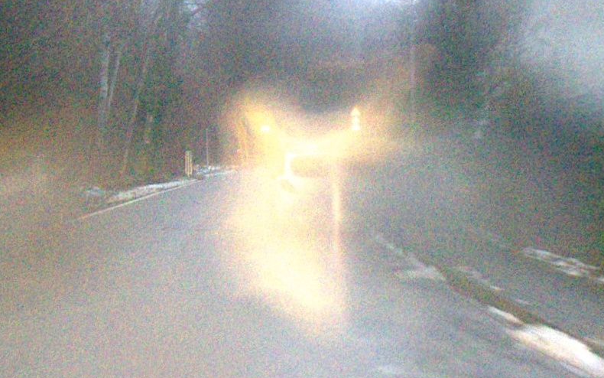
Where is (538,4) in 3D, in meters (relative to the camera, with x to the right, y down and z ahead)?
(7.61, -5.68, 40.93)

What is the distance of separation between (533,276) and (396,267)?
335 centimetres

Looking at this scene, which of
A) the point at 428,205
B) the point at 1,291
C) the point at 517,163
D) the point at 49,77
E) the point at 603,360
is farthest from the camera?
the point at 49,77

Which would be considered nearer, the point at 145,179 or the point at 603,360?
the point at 603,360

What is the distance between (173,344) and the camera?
9793 mm

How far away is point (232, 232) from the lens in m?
22.3

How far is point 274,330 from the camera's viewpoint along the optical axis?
10.6m

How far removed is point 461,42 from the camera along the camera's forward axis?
34.0 metres

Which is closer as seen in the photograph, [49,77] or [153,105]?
[49,77]

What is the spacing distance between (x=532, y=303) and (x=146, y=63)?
44834 millimetres

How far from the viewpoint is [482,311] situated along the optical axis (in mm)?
12245

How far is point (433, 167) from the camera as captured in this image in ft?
93.6

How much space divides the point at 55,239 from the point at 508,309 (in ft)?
30.8

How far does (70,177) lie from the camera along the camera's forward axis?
45.1m

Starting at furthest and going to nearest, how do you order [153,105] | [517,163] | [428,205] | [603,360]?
[153,105], [428,205], [517,163], [603,360]

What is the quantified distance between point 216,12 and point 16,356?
4652 cm

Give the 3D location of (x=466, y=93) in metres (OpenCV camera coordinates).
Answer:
(4.48, -2.50, 34.50)

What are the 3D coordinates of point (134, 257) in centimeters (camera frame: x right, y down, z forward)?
(-238, 93, 1743)

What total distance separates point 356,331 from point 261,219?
11.6 meters

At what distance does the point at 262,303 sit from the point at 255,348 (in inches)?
105

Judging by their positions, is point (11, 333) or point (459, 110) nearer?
point (11, 333)

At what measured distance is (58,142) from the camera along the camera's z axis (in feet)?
141

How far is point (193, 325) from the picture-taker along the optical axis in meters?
10.9
